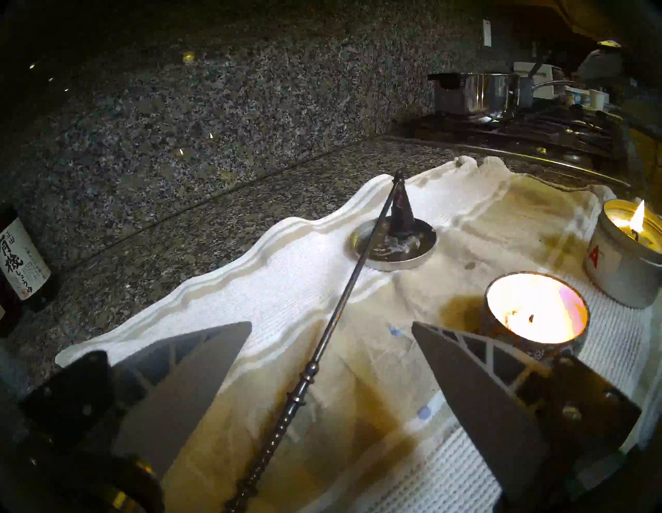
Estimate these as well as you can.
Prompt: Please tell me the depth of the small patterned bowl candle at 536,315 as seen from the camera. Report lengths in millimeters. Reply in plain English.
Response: Roughly 122 millimeters.

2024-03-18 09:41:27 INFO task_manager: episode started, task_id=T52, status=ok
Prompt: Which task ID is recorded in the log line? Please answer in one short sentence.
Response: The recorded task ID is T52.

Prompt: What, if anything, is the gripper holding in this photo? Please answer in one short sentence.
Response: The gripper is not holding anything.

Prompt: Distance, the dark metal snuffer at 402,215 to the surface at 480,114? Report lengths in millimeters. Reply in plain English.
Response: It comes to 453 millimeters.

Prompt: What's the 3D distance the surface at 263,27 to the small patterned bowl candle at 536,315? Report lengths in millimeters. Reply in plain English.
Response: That's roughly 570 millimeters.

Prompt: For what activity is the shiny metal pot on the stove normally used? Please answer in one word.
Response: Cooking

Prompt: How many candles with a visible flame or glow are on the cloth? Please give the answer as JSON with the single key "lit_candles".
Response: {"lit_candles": 2}

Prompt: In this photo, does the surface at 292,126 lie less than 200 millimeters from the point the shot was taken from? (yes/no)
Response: no

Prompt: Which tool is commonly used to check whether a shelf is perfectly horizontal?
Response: A spirit level

